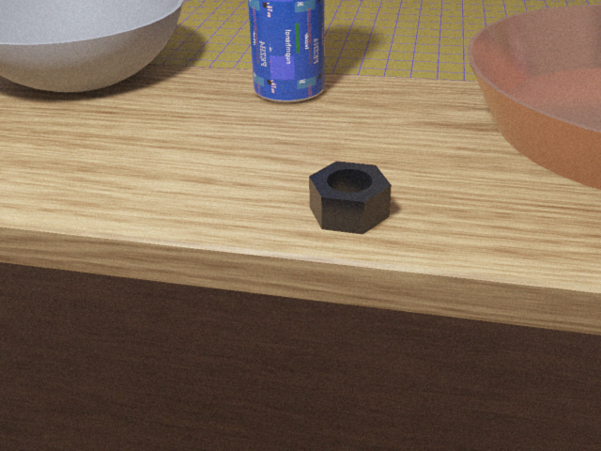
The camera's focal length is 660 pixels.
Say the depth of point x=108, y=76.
0.479 meters
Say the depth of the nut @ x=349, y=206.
0.334 meters
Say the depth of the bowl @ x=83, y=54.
0.446 meters
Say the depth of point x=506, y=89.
0.474 meters
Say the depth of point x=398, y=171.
0.395 meters
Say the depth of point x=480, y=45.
0.453 meters
